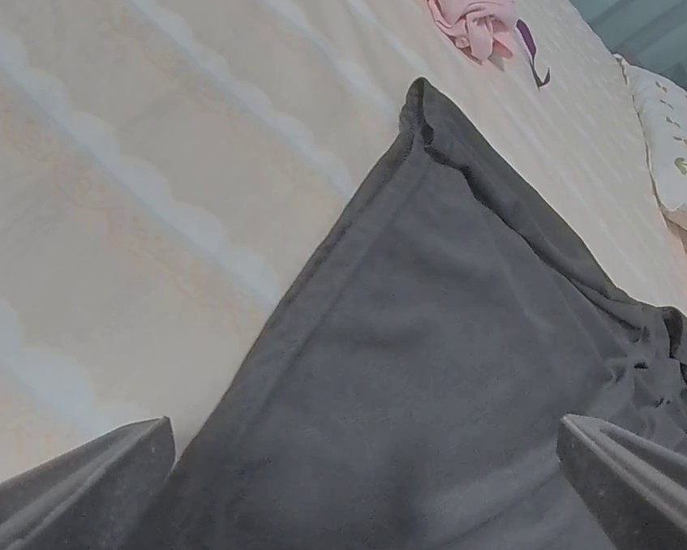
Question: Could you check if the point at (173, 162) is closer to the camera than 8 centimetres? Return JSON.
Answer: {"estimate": false}

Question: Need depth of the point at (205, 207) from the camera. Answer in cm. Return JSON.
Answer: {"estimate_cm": 16.9}

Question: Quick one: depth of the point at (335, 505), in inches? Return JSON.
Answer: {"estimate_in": 6.1}

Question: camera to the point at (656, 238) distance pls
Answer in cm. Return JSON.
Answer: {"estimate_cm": 55.8}

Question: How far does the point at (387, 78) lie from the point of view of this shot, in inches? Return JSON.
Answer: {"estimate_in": 10.6}

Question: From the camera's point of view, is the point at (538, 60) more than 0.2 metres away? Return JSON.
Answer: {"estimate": true}

